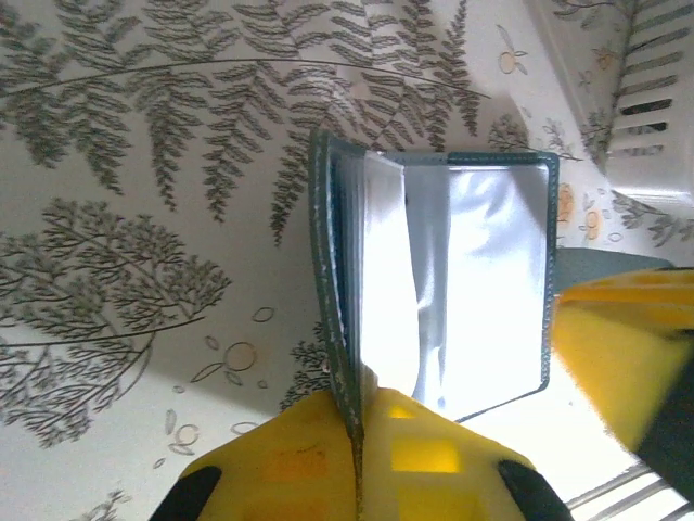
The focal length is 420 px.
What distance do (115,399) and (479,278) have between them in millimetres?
123

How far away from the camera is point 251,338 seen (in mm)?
124

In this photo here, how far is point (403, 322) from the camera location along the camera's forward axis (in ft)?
0.44

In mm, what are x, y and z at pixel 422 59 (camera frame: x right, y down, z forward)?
(24, -68, 142)

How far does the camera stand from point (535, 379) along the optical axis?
18.3cm

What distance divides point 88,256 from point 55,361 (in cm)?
2.7

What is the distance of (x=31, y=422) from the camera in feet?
0.33

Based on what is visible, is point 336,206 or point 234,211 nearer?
point 336,206

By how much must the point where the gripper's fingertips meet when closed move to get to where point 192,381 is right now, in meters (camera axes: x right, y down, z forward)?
(-0.046, -0.001, 0.024)

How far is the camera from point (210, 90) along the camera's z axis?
0.11 m

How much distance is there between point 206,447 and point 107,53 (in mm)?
107

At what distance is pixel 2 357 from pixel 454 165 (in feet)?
0.45

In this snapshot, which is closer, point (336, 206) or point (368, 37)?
point (336, 206)

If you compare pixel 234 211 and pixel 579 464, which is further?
pixel 579 464

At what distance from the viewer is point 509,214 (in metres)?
0.16

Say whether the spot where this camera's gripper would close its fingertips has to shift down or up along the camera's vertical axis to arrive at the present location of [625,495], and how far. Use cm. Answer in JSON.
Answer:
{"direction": "down", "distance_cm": 10.6}

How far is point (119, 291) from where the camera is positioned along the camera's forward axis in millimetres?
106

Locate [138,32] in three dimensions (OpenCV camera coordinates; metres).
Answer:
(-0.052, -0.056, 0.101)

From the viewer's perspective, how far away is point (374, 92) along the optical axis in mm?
135

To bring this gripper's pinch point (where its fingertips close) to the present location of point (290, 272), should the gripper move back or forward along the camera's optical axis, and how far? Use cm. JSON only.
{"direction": "forward", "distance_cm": 3.4}

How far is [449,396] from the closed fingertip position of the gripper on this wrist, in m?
0.08

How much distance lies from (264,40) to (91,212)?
6.4 centimetres

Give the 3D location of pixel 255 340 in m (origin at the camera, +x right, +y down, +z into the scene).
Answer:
(-0.028, 0.023, 0.125)

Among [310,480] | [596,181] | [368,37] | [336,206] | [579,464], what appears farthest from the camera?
[579,464]

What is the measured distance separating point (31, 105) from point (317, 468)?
98mm

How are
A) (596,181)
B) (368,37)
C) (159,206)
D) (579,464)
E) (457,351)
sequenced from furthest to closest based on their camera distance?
(579,464) → (596,181) → (457,351) → (368,37) → (159,206)

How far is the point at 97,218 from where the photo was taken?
0.10m
